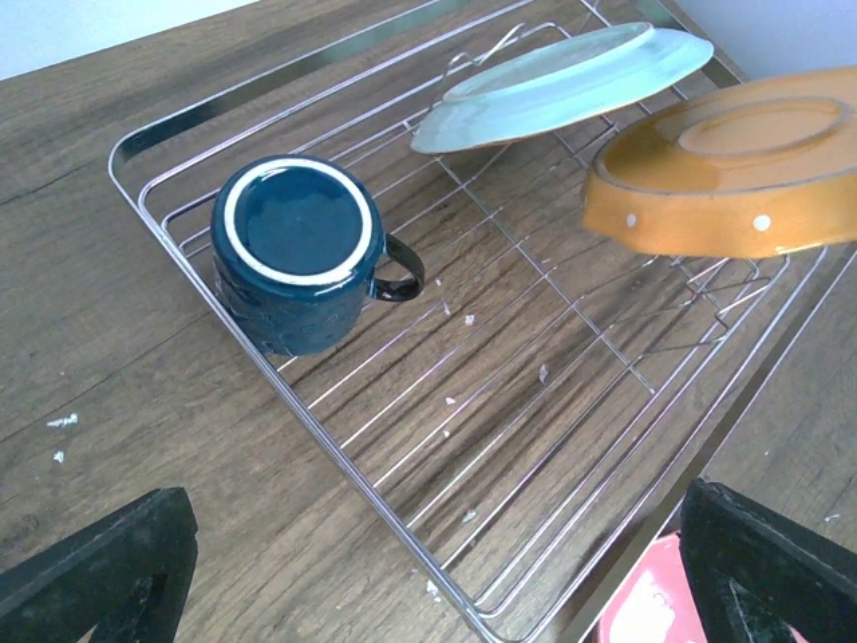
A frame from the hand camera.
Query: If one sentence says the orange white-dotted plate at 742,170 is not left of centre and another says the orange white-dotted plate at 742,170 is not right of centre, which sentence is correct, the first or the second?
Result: the first
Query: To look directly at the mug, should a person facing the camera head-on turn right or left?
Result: right
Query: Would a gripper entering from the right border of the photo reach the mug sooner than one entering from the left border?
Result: no
